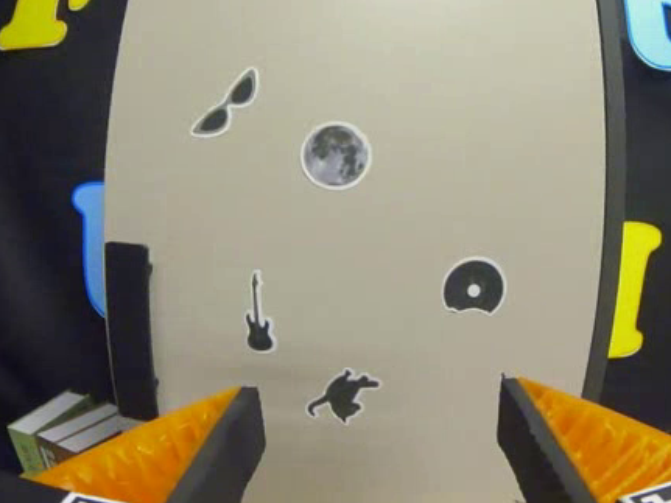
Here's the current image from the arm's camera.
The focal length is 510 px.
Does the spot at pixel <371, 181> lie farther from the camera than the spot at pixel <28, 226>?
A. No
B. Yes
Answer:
A
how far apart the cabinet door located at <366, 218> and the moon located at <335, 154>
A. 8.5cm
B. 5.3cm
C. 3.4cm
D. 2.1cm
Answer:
B
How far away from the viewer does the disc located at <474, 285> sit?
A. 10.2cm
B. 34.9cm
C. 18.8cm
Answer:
B
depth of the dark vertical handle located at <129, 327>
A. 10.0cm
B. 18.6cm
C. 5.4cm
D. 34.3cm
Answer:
D
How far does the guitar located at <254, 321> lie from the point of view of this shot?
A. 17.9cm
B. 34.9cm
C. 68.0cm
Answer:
B
